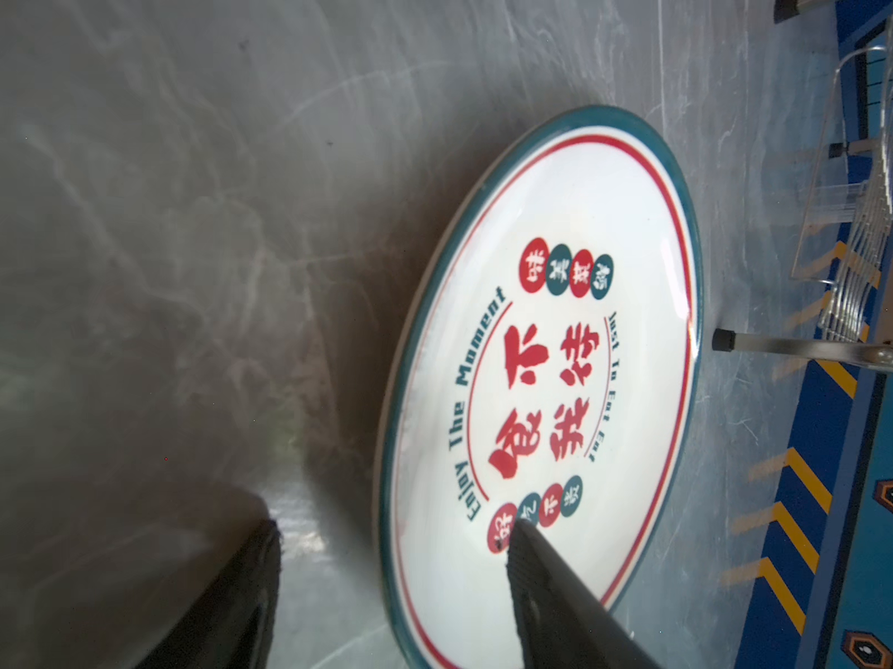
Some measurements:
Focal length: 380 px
- TCP to the plate located at (541,382) along tool axis (centimetres): 6.0
- the plate located at (541,382) left-right relation to gripper: right
